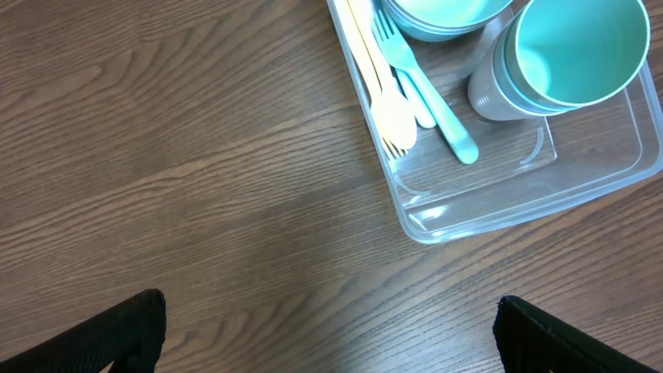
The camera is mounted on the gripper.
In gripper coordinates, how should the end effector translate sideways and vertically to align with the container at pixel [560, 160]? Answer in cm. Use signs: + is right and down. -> [21.4, 4.2]
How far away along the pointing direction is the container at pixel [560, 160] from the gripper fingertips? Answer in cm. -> 22.3
